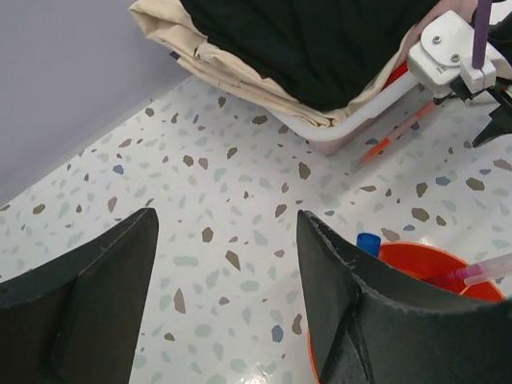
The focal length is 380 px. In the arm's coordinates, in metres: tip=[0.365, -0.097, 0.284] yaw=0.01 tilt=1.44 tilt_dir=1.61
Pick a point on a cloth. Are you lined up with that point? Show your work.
Cloth: pixel (165, 22)
Where the gripper would land, going straight down: (301, 330)
Error right in the picture ≈ -0.128 m
Error up in the picture ≈ 0.345 m
Picture right, in the arm's axes = (cos(yaw), sin(yaw)) = (cos(0.01), sin(0.01)) = (1.000, 0.010)
Picture up, in the arm's axes = (-sin(yaw), cos(yaw)) = (-0.010, 1.000)
Move = error right * picture right + error up * picture up = -0.128 * (1.000, 0.010) + 0.345 * (-0.010, 1.000) = (-0.131, 0.344) m
Goal = tip + move = (0.365, -0.097) + (-0.131, 0.344) = (0.234, 0.247) m
Distance to move = sqrt((-0.131)^2 + 0.344^2) = 0.368 m
Lined up (within 0.02 m)? 0.368 >= 0.02, so no
